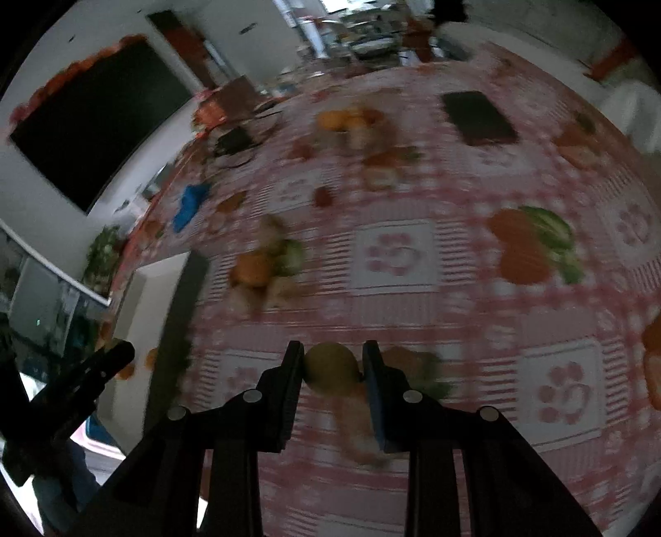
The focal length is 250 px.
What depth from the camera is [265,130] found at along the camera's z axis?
19.50 inches

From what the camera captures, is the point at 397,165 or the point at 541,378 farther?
the point at 397,165

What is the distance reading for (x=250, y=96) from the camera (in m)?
2.153

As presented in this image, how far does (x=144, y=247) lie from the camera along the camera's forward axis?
1.402ft

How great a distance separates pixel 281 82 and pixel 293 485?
3.894ft

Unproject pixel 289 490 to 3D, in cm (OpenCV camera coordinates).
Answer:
(-3.3, 15.5, 14.1)

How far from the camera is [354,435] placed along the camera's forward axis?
0.149 metres

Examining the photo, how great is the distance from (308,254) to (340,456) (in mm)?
180

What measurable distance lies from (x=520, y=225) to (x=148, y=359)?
0.402 meters

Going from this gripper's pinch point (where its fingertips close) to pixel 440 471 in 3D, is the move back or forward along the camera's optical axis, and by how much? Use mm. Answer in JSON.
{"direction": "back", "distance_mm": 81}

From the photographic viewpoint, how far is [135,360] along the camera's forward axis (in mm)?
290

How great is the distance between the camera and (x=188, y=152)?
72.99 inches

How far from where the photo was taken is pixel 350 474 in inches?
5.35

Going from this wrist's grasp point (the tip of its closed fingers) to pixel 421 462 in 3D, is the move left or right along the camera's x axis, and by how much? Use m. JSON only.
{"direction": "right", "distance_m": 0.022}

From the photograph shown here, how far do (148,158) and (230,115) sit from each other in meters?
0.874

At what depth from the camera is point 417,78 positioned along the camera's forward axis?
375mm

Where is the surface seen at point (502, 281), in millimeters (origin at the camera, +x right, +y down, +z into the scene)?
(125, -1, 159)

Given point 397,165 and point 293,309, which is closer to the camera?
point 293,309

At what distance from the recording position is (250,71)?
3086 mm

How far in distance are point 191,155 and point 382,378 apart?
2.397 meters

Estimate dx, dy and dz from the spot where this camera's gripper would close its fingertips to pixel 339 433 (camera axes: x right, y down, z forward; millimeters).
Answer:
(3, 67, 24)

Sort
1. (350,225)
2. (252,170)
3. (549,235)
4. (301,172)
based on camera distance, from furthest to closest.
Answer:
(252,170) → (301,172) → (350,225) → (549,235)

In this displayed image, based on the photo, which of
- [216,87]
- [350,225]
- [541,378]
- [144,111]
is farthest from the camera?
[216,87]

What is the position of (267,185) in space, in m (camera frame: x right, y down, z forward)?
(-0.097, -0.142, 0.348)

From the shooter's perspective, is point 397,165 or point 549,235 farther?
point 397,165

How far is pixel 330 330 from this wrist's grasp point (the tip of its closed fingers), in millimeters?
67
